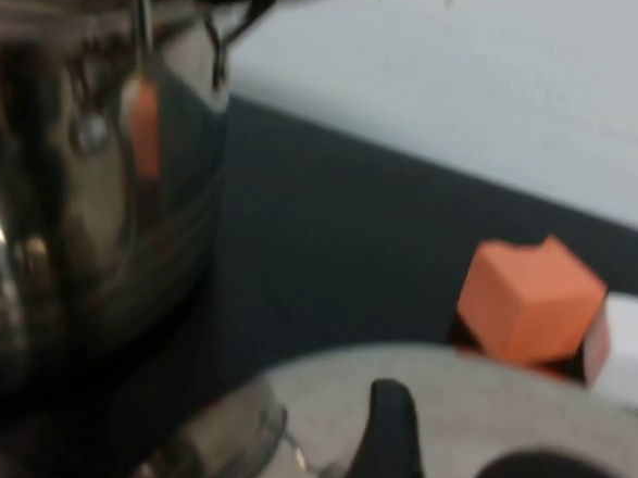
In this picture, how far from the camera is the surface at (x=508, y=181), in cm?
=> 41.6
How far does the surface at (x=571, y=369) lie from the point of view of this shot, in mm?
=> 281
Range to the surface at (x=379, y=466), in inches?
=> 3.4
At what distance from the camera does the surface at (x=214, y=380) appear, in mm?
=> 245
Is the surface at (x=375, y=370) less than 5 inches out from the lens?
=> No
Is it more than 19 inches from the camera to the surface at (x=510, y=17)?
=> No
